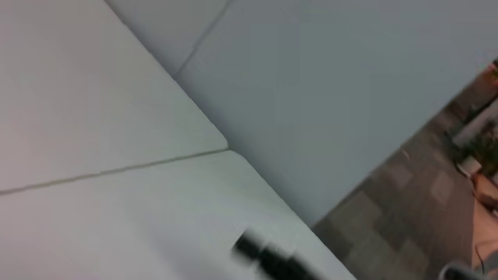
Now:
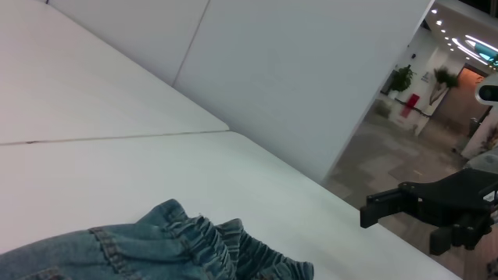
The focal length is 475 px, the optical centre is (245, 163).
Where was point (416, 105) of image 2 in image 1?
hidden
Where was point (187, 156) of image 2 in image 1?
[175, 199]
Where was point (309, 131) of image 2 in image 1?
[315, 169]
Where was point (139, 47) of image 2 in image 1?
[147, 23]
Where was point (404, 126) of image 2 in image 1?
hidden
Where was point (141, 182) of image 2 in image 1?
[113, 255]
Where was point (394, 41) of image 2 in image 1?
[432, 101]
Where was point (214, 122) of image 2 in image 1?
[214, 136]
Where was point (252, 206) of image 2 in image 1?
[235, 279]
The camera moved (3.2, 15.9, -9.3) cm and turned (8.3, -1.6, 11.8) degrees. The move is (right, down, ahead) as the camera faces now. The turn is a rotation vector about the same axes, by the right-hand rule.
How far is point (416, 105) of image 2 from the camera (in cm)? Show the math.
In image 1: hidden, so can't triangulate
Depth by eye ≈ 527.2 cm
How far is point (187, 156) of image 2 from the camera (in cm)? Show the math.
In image 1: (175, 199)
Lens distortion: small
Without the rotation = (175, 199) rotated by (-8.3, 1.6, -11.8) degrees = (203, 281)
Shift in y = 281 - 156 = 125 px
Pixels from centre = 281 - 163 = 118 px
Depth = (focal length × move down - pixels from centre × move ahead) / shift = (475 × 15.9 - 118 × (-9.3)) / 125 = (7552.5 - (-1097.4)) / 125 = 8649.9 / 125 = 69.2 cm
